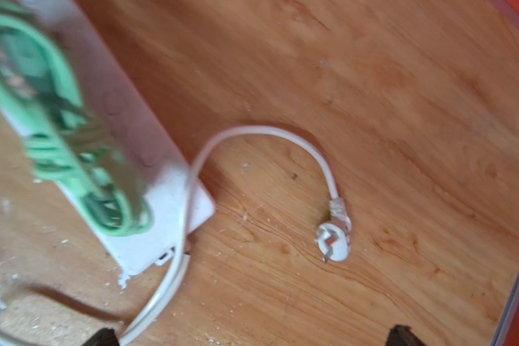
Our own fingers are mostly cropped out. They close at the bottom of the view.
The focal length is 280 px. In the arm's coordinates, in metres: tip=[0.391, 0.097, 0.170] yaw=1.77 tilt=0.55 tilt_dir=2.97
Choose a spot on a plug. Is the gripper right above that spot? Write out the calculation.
Plug: pixel (333, 239)
Going straight down, the gripper lands at: (209, 250)
Gap right in the picture ≈ 0.102 m
Gap up in the picture ≈ 0.009 m
Picture right, in the arm's axes = (cos(yaw), sin(yaw)) = (cos(1.77), sin(1.77)) = (-0.198, 0.980)
Picture up, in the arm's axes = (-sin(yaw), cos(yaw)) = (-0.980, -0.198)
Move = gap right · picture right + gap up · picture up = 0.102 · (-0.198, 0.980) + 0.009 · (-0.980, -0.198) = (-0.029, 0.098) m
New position = tip + move = (0.391, 0.097) + (-0.029, 0.098) = (0.362, 0.195) m
Length of the move = √((-0.029)² + 0.098²) = 0.102 m
Lined up (within 0.02 m)? 0.102 ≥ 0.02, so no
